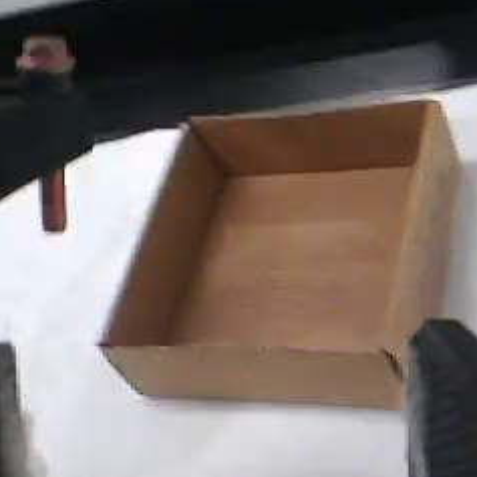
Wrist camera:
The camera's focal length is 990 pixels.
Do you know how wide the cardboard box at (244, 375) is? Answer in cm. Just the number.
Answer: 16.6
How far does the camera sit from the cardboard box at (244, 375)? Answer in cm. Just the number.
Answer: 47.8
